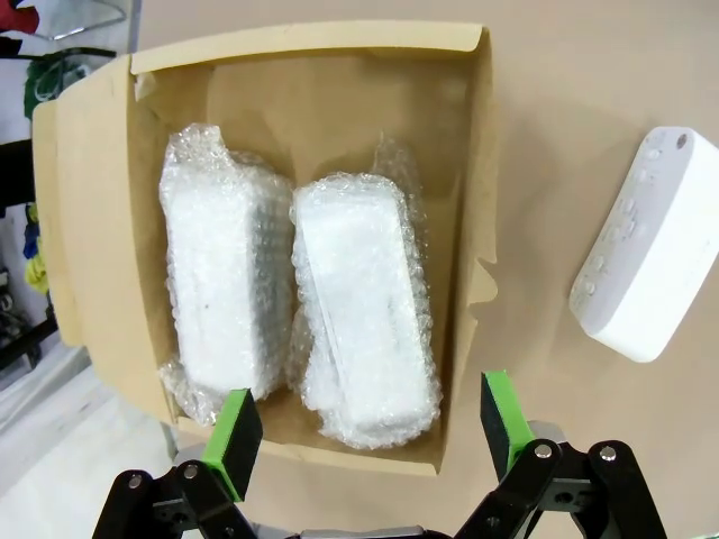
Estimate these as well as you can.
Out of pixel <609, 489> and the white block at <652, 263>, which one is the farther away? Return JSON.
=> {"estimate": "white block at <652, 263>"}
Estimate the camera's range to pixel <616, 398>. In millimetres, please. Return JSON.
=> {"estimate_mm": 278}
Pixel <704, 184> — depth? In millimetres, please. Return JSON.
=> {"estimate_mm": 155}
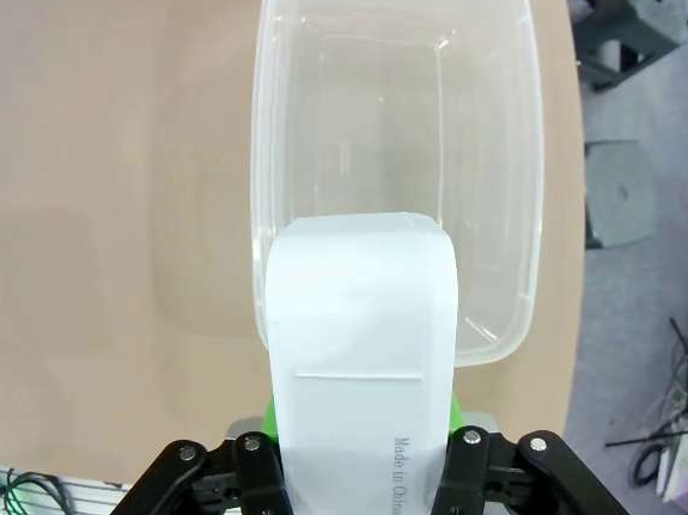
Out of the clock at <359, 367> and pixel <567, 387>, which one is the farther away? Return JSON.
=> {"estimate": "pixel <567, 387>"}
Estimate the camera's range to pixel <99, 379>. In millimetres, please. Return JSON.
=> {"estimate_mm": 384}
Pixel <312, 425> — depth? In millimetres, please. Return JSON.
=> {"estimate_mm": 102}
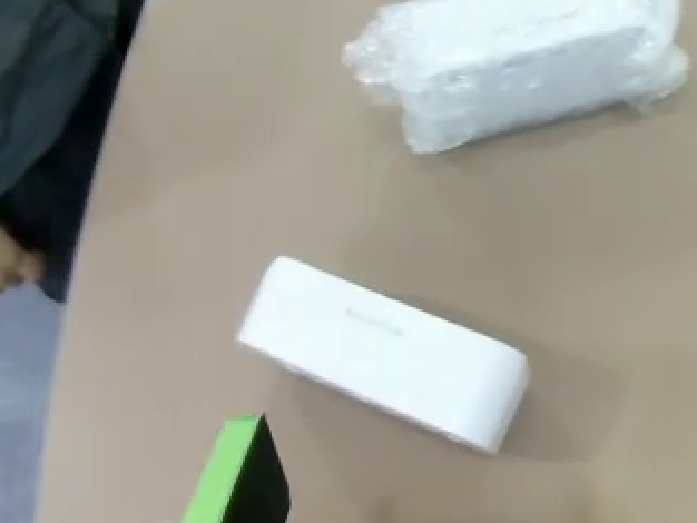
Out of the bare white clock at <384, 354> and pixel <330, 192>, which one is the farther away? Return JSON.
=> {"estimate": "pixel <330, 192>"}
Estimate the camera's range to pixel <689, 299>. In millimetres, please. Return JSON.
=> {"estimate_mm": 411}
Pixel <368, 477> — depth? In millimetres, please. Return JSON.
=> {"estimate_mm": 427}
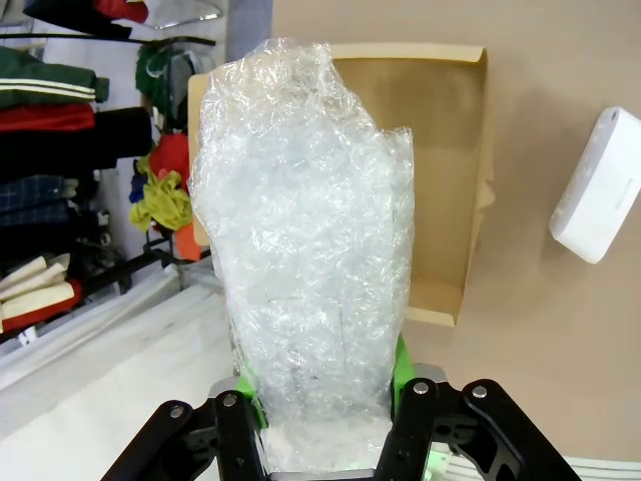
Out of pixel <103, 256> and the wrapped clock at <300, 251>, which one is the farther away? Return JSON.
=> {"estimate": "pixel <103, 256>"}
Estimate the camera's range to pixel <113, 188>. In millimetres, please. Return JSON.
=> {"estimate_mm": 2015}
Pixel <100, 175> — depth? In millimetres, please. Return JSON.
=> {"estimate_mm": 2052}
